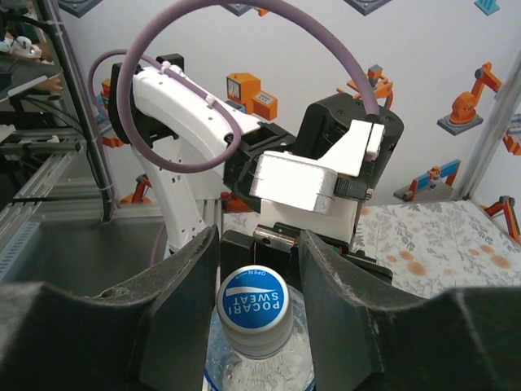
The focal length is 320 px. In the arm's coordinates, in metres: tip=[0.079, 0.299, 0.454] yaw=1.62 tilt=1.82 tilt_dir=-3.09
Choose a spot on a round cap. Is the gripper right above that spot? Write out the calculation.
Round cap: pixel (254, 308)
Where the gripper would land: below the picture
Offset right in the picture ≈ -0.002 m
Offset up in the picture ≈ -0.036 m, ignoring height (the point only appears above the landing spot because of the viewpoint)
Picture right, in the arm's axes = (cos(yaw), sin(yaw)) = (cos(1.62), sin(1.62)) = (-0.049, 0.999)
Picture up, in the arm's axes = (-sin(yaw), cos(yaw)) = (-0.999, -0.049)
Move = offset right × picture right + offset up × picture up = -0.002 × (-0.049, 0.999) + (-0.036) × (-0.999, -0.049) = (0.036, 0.000) m
Target = tip + move = (0.079, 0.299) + (0.036, 0.000) = (0.115, 0.299) m
Distance to move = √(0.036² + 0.000²) = 0.036 m
Lined up (within 0.02 m)? 0.036 ≥ 0.02, so no
